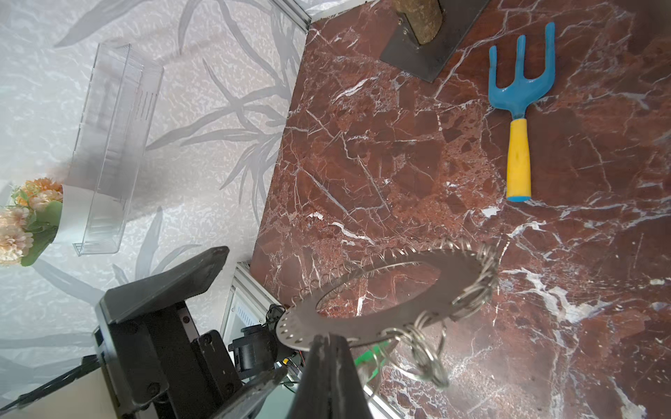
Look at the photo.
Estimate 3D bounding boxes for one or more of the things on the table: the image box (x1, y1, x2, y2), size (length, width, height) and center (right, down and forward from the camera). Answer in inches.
1. blue and yellow garden fork: [489, 22, 555, 202]; [8.5, 2.7, 0.9]; [9.8, -4.6, 12.9] in

